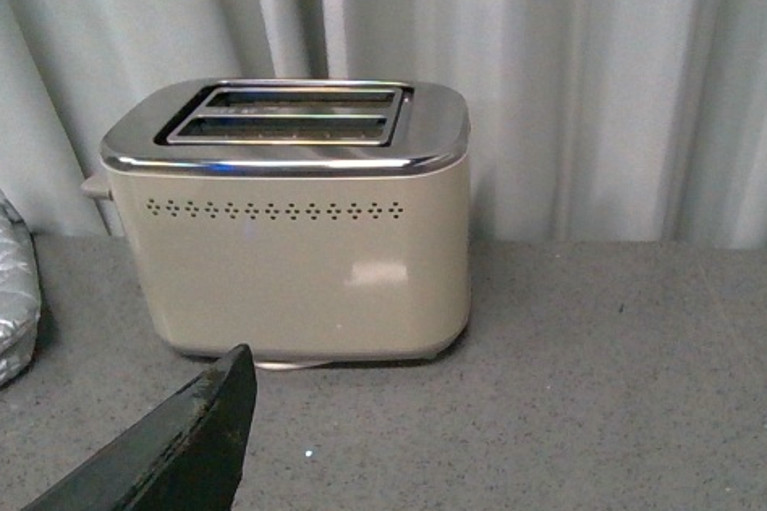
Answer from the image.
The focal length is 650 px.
For the toaster at x=293, y=211, the width is 235mm.
